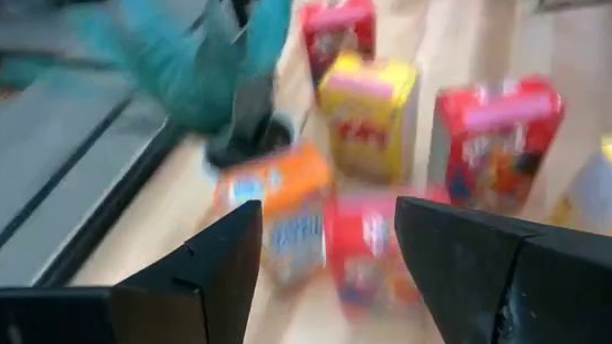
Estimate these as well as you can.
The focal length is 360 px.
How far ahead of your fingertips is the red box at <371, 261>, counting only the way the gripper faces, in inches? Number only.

3.3

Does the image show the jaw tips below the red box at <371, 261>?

no

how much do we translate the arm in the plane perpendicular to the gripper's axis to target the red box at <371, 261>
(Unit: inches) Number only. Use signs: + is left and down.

[-1.4, +3.1]

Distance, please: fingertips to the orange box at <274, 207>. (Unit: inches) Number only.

5.2

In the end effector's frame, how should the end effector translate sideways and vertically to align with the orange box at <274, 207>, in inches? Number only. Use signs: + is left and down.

[+0.9, +2.4]

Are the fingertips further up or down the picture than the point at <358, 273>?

up

